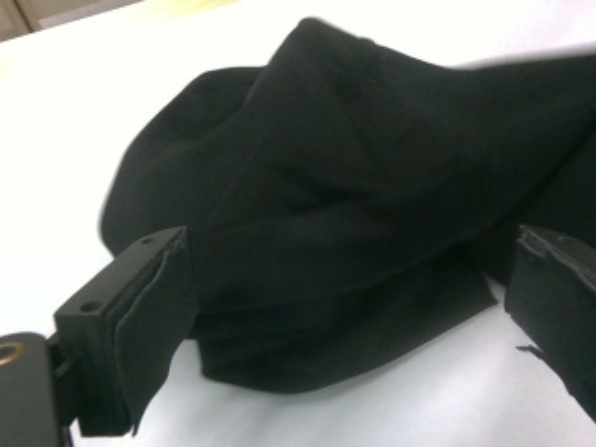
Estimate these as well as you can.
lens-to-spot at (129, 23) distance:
37.1 centimetres
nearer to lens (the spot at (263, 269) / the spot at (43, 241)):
The spot at (263, 269)
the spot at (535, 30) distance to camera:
33.5 centimetres
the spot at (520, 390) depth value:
15.3 centimetres
